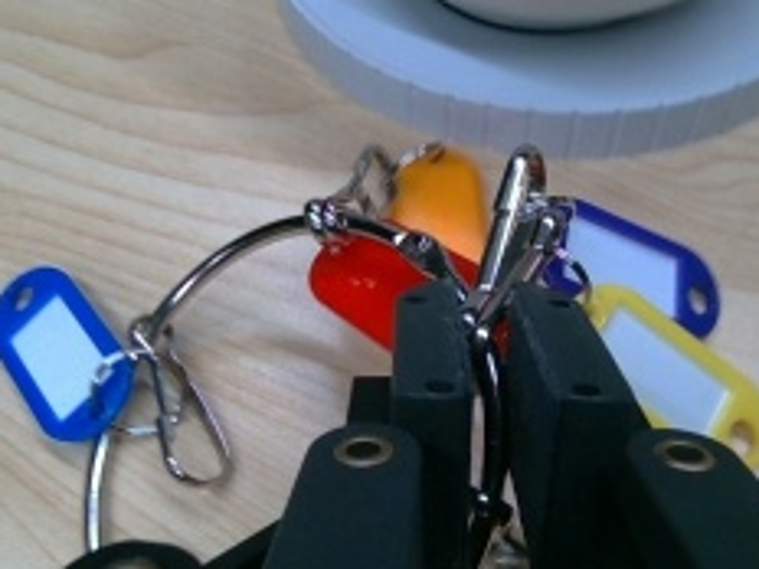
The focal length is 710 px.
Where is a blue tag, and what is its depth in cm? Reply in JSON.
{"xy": [57, 344], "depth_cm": 14.3}
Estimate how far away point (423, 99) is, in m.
0.174
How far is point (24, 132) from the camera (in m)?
0.188
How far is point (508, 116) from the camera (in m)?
0.168
